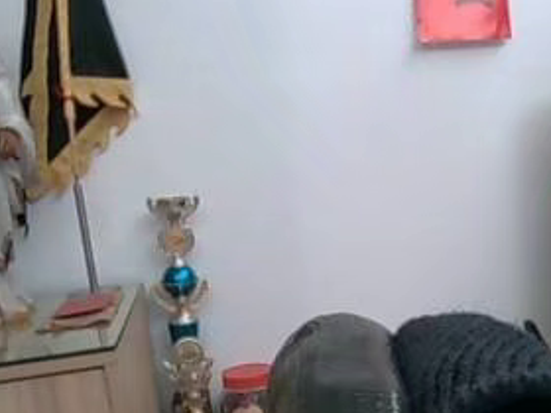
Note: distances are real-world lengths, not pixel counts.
- point x=154, y=231 distance from point x=14, y=95: 1.0 feet
- distance from camera to point x=154, y=231: 4.8 feet
- closest to lens, point x=119, y=288 or point x=126, y=368: Point x=126, y=368
- est. distance point x=60, y=392 to point x=119, y=288: 1.6 feet
- distance from camera to point x=14, y=95: 4.3 feet
- true distance point x=65, y=87 to point x=504, y=335: 4.5 feet
- more distant of point x=60, y=392 / point x=65, y=87: Point x=65, y=87
